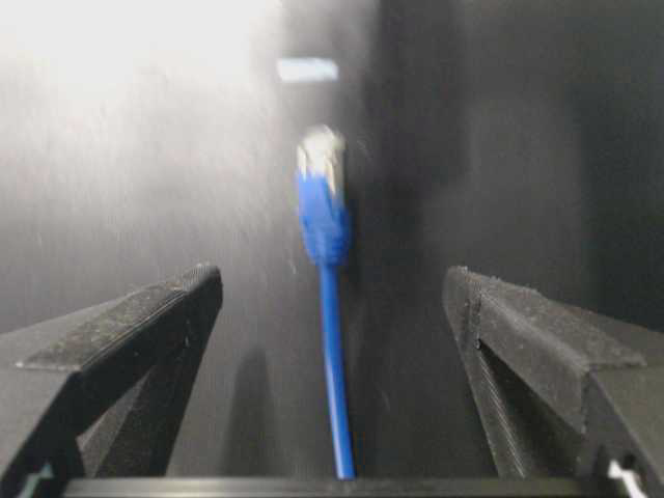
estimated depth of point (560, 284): 18.4 cm
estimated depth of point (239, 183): 19.5 cm
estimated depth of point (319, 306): 18.5 cm
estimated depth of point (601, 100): 19.7 cm
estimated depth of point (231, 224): 19.2 cm
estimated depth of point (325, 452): 17.5 cm
